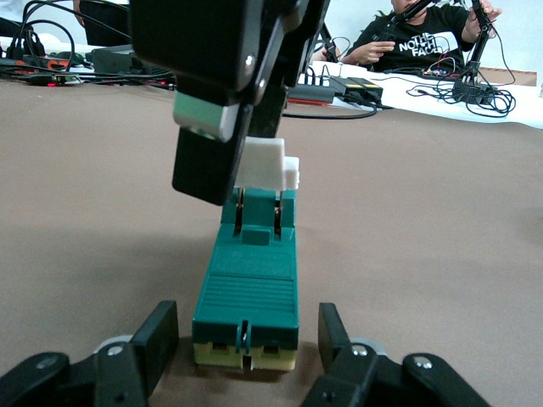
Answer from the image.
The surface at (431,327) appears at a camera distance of 17.0 cm.
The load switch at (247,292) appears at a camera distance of 14.3 cm.
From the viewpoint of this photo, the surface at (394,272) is 20.7 cm away.
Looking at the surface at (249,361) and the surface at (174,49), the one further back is the surface at (249,361).
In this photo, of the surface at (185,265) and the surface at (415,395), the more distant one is the surface at (185,265).
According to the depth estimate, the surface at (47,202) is 24.7 cm from the camera.
